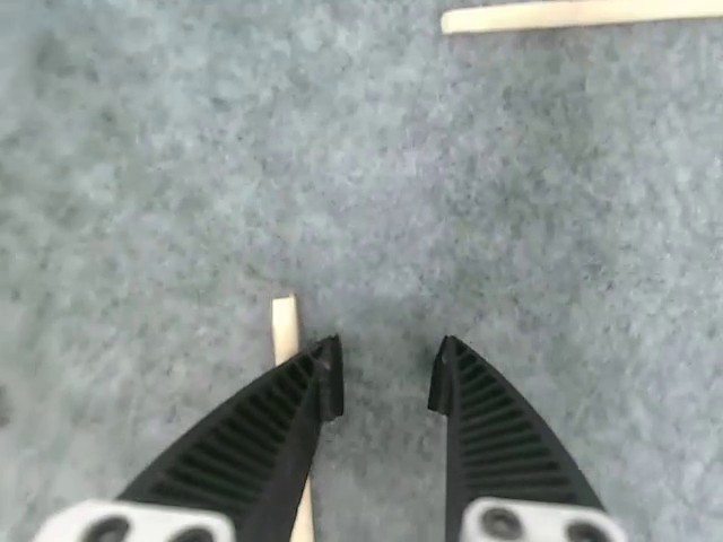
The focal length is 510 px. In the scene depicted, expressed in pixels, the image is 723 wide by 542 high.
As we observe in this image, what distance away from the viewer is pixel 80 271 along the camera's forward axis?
4.12 inches

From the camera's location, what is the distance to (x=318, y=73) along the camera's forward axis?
0.114m

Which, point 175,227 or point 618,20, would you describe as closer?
point 175,227

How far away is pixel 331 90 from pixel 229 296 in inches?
2.03

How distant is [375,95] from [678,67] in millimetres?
88

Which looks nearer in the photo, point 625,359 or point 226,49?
point 226,49

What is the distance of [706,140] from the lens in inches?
5.76

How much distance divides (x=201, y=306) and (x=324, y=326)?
0.092ft

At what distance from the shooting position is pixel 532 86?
0.129 metres

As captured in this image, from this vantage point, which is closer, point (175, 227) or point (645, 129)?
point (175, 227)

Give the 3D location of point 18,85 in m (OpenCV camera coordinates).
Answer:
(-0.069, -0.036, 0.098)

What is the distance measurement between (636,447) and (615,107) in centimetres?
9.8

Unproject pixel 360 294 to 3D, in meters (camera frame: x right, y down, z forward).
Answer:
(-0.003, 0.005, 0.122)

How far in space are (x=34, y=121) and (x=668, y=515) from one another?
199mm

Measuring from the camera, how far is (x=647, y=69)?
138 millimetres

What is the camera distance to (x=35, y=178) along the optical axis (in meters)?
0.101

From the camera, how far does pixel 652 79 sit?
5.46 inches

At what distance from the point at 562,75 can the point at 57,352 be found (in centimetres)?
13.4

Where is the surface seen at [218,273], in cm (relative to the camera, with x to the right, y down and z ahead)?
(-3.4, 0.0, 11.2)

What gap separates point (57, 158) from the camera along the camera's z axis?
10.1 cm

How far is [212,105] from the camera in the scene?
0.108 metres
